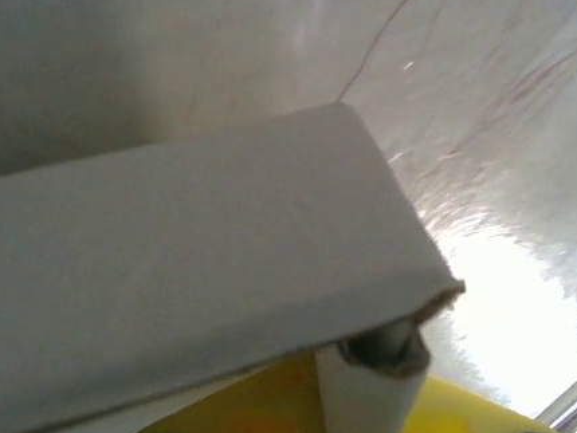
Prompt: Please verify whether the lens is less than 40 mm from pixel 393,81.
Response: no

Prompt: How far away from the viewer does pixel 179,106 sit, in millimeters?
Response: 56 mm

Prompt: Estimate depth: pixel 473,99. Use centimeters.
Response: 7 cm

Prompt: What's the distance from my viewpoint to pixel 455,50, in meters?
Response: 0.06 m

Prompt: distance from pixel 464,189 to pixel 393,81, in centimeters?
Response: 3 cm

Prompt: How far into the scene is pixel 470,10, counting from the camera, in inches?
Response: 2 in

